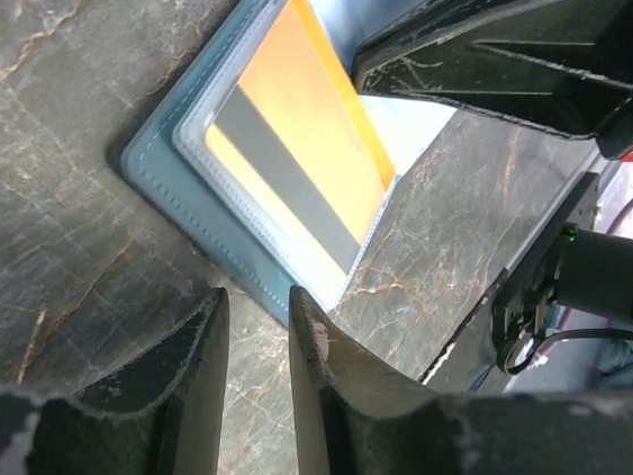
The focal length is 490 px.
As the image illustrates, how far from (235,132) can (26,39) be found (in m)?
0.052

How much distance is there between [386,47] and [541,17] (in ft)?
0.139

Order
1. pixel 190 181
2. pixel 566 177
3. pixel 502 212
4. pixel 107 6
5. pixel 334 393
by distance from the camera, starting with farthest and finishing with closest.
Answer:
1. pixel 566 177
2. pixel 502 212
3. pixel 190 181
4. pixel 107 6
5. pixel 334 393

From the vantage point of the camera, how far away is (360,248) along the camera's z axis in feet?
0.609

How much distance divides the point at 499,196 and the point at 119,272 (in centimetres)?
25.4

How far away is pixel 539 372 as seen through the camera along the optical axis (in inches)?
19.30

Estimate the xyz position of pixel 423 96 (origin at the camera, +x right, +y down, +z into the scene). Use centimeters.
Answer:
(3.5, -4.7, 16.6)

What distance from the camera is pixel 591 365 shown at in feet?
2.332

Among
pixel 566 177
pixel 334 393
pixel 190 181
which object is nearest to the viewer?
pixel 334 393

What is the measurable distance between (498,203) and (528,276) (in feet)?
0.267

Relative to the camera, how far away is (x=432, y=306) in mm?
273

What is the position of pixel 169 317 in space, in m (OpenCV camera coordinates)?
(-0.043, 0.023, 0.137)

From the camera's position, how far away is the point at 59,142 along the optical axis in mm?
102

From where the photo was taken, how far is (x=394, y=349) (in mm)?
250

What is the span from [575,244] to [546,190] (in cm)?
4.7

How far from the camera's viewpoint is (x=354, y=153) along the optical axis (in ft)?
0.560

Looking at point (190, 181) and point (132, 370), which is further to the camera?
point (190, 181)

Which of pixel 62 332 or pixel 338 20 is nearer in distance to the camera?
pixel 62 332

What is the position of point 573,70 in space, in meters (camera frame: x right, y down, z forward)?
(0.075, -0.049, 0.151)

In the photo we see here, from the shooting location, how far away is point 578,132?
0.555ft

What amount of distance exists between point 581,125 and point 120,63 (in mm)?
145

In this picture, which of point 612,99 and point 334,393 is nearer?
point 334,393

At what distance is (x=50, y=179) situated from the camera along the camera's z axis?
10.3cm
